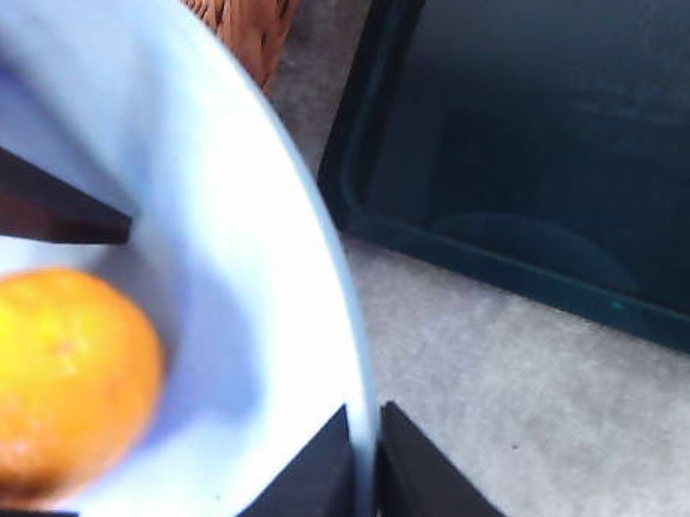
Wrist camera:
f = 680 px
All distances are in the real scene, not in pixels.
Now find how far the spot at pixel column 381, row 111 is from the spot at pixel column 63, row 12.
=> 0.154 meters or so.
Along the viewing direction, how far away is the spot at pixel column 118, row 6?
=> Roughly 0.127 meters.
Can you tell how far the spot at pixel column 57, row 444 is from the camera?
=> Approximately 0.126 meters.
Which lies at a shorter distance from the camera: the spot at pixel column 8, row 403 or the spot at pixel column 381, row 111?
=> The spot at pixel column 8, row 403 sits closer.
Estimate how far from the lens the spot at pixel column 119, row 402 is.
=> The spot at pixel column 119, row 402 sits about 0.132 meters away.
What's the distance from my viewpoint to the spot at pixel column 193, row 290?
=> 0.143 meters, roughly.
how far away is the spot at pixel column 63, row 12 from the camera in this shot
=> I'd say 0.134 meters.
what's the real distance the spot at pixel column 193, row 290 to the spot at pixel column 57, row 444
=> It comes to 0.038 meters.
